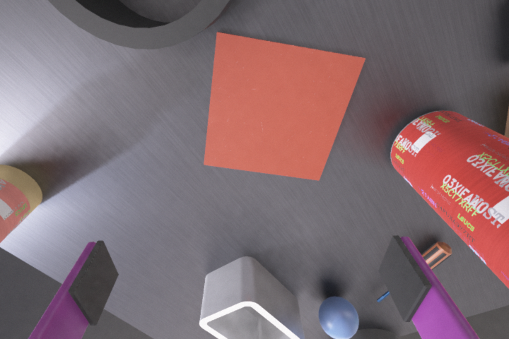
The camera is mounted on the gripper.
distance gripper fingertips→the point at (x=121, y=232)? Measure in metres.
0.179 m
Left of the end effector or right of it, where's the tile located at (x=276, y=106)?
right
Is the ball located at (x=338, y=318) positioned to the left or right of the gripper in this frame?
right
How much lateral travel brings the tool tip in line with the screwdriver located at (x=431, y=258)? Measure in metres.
right 0.172 m
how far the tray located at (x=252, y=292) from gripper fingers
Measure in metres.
0.145 m
